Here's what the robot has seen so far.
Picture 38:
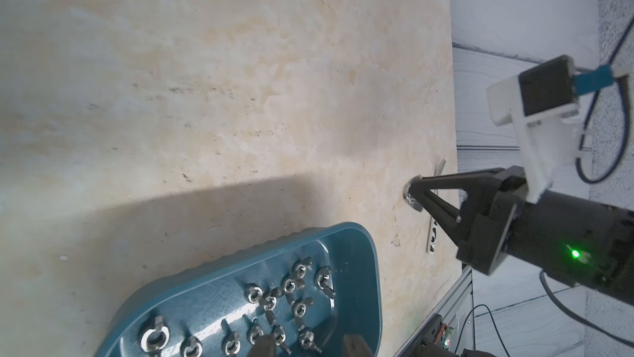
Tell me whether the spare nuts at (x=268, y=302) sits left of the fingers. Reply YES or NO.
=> YES
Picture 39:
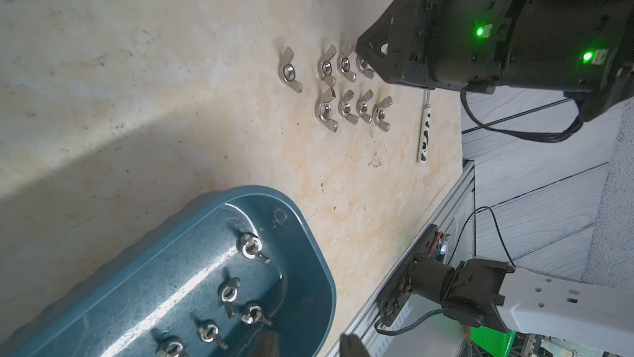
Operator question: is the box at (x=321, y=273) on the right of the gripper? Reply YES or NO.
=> YES
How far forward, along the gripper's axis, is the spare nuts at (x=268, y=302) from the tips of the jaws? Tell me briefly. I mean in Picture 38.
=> Around 116 mm to go.
